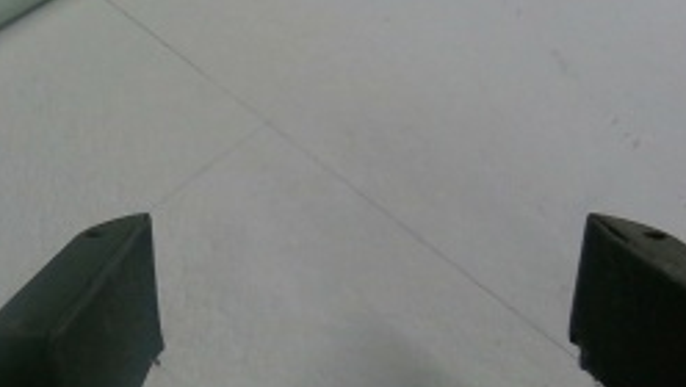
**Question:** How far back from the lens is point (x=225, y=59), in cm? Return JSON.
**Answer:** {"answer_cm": 19}

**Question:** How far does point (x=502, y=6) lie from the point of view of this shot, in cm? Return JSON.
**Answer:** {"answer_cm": 22}

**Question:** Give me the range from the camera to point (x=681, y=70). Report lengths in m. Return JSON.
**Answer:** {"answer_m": 0.20}

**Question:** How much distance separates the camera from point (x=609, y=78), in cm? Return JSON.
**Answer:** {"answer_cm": 20}

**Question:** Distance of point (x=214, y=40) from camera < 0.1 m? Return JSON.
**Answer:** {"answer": false}

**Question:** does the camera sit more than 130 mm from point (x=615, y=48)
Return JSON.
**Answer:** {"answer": true}

